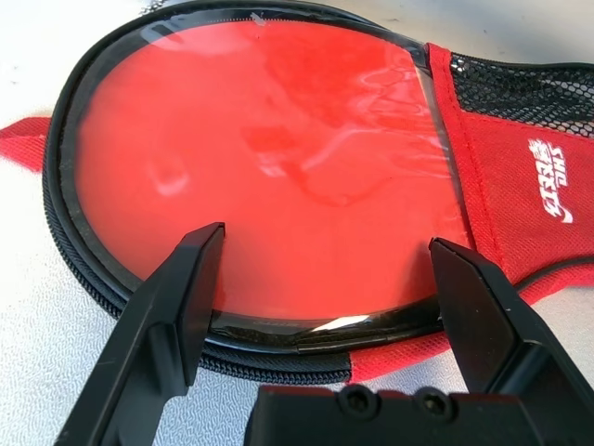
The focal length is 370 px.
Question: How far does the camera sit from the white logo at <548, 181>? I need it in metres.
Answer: approximately 0.150 meters

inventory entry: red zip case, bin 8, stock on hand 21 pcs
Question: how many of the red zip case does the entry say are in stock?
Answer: the entry lists 21 pcs in stock.

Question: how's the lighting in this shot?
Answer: bright, with some glare

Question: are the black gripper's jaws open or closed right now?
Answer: the jaws are open, with a wide gap between them.

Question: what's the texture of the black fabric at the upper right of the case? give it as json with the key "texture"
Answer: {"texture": "mesh"}

